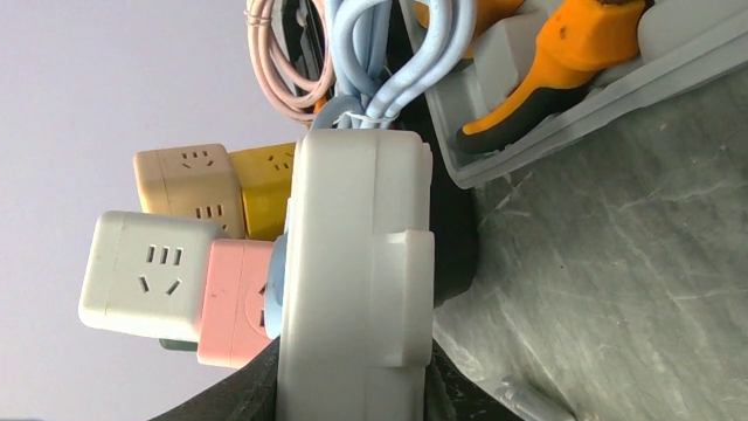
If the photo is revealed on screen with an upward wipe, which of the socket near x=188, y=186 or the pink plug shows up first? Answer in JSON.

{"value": "the pink plug"}

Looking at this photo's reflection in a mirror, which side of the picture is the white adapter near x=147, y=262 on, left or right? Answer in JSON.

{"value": "right"}

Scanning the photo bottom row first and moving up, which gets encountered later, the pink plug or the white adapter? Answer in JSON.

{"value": "the white adapter"}

